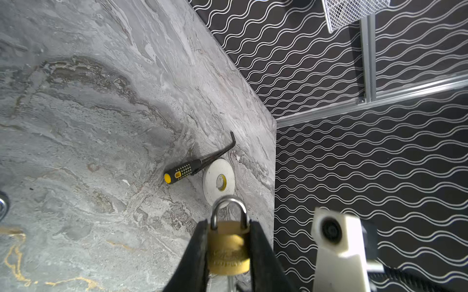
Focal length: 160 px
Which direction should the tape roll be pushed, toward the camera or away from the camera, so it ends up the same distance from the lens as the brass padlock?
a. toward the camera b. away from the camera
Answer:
a
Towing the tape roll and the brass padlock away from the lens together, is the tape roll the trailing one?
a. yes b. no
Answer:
b
